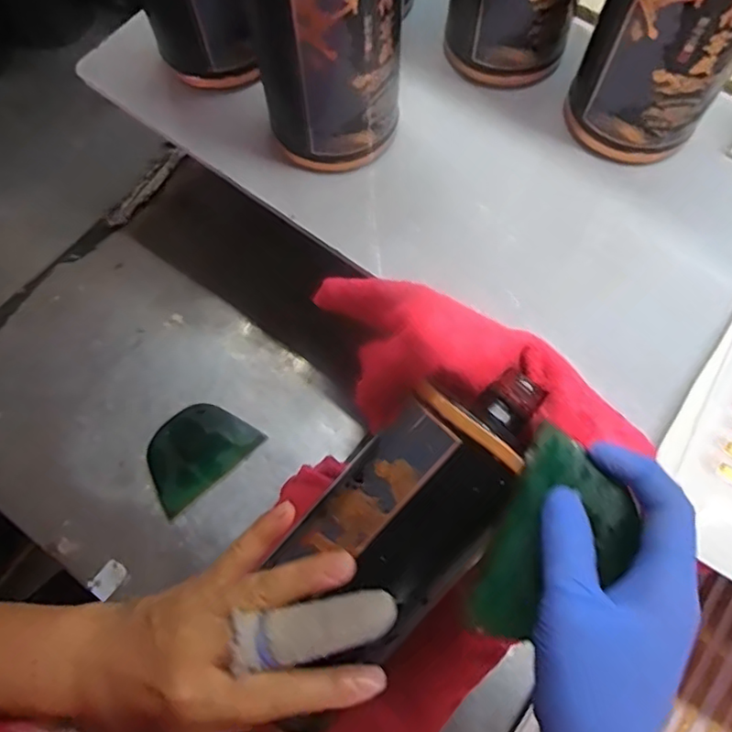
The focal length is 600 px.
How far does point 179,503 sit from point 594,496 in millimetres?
275

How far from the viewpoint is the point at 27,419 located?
441mm

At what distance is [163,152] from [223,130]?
157 millimetres

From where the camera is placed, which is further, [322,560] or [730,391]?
[730,391]

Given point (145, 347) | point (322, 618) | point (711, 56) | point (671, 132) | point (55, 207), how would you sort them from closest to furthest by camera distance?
point (322, 618) → point (711, 56) → point (671, 132) → point (145, 347) → point (55, 207)

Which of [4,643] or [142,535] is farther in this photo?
[142,535]

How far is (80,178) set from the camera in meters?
0.518

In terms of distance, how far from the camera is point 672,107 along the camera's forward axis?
325mm

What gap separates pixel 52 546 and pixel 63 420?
0.294 ft

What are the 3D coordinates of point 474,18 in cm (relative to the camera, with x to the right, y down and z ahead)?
(6.5, -20.8, 36.0)

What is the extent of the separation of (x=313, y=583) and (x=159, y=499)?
197mm

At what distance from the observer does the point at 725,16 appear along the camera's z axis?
275mm

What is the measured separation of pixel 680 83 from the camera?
1.023 ft

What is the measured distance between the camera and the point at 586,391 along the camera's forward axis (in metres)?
0.296

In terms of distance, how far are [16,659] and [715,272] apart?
1.425 ft

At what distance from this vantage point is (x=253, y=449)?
430 mm

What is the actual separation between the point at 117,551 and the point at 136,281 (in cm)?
20.8

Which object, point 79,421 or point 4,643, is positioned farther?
point 79,421

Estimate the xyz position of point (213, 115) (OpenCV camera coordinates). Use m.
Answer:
(-0.100, -0.164, 0.396)

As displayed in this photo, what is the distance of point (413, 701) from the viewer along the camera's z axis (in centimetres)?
33.6

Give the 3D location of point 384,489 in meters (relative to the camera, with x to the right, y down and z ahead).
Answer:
(0.008, 0.057, 0.276)

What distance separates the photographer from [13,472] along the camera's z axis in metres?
0.423

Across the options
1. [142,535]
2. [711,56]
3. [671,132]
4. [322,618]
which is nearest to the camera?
[322,618]
